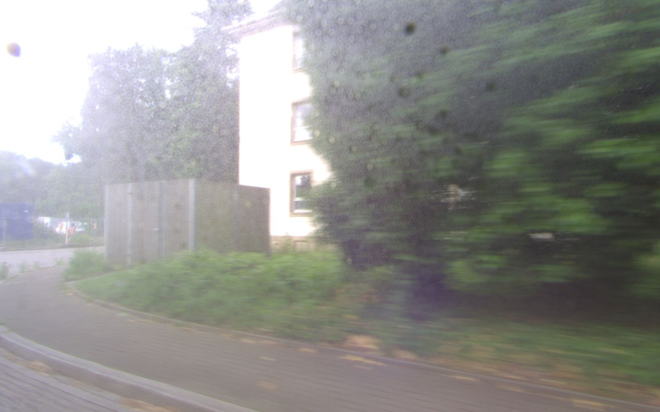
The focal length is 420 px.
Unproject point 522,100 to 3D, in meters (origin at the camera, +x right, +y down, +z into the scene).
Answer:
(1.86, -0.98, 4.12)

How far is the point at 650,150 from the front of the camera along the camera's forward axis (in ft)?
10.8

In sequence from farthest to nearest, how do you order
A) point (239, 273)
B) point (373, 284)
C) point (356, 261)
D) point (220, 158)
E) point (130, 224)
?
point (220, 158), point (130, 224), point (239, 273), point (373, 284), point (356, 261)

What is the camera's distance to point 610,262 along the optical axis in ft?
13.4

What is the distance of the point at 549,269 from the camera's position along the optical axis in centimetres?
426

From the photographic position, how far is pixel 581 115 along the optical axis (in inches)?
144

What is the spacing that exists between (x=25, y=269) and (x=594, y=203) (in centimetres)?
1632

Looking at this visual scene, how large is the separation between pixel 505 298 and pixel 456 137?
11.0ft

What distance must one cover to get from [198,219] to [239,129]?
687 inches

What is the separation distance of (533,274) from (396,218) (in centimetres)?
151

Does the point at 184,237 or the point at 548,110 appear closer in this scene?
the point at 548,110

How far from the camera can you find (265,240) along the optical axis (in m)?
14.1

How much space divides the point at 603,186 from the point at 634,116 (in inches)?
23.2

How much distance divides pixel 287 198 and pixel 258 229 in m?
8.19

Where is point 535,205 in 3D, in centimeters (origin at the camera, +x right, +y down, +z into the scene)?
(194, -1, 400)

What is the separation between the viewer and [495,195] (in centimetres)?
447

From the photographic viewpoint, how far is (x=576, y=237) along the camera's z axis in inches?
156

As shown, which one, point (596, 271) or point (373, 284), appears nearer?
point (596, 271)

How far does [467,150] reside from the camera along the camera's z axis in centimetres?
429

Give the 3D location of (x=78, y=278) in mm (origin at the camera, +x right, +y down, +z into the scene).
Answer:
(-6003, 1673, 10149)

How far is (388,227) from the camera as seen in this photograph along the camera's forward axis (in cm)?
491

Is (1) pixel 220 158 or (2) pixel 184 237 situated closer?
(2) pixel 184 237

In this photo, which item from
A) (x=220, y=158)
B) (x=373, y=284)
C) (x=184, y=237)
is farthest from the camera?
(x=220, y=158)
